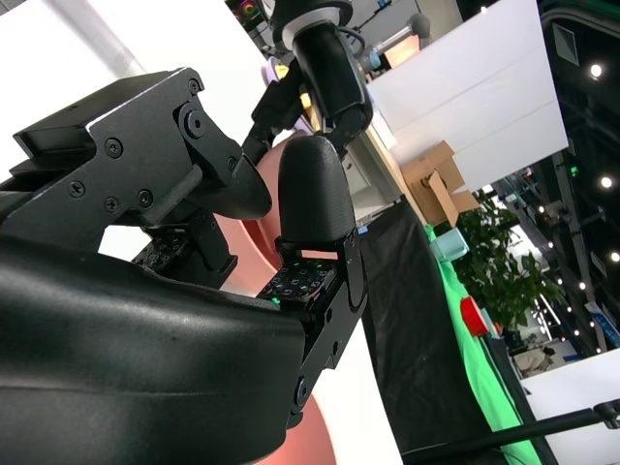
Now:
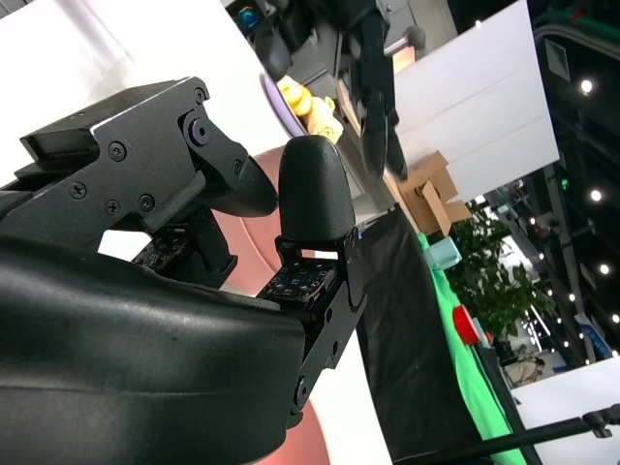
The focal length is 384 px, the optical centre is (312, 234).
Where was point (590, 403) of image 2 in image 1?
[601, 392]
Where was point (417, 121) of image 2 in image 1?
[422, 111]
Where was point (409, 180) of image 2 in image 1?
[415, 171]
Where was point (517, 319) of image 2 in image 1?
[527, 308]
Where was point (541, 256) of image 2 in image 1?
[550, 244]
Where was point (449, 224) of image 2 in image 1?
[457, 214]
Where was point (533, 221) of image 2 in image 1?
[542, 209]
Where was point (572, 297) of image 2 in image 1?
[582, 286]
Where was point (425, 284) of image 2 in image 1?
[432, 276]
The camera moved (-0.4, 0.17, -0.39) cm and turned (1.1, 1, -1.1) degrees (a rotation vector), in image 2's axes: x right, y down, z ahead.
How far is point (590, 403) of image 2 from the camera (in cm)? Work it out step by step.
In image 1: (601, 392)
Lens distortion: small
Corrected for the turn = (601, 392) rotated by (-1.1, -1, 1.1) degrees = (590, 404)
Disparity in y = 404 - 403 = 1 px, too small to triangulate
Depth ≈ 162.0 cm
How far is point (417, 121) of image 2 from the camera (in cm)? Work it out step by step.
In image 1: (422, 111)
Lens distortion: small
Corrected for the turn = (422, 111) rotated by (-1.1, -1, 1.1) degrees = (416, 122)
Disparity in x = 416 - 417 = -1 px, too small to triangulate
Depth ≈ 221.1 cm
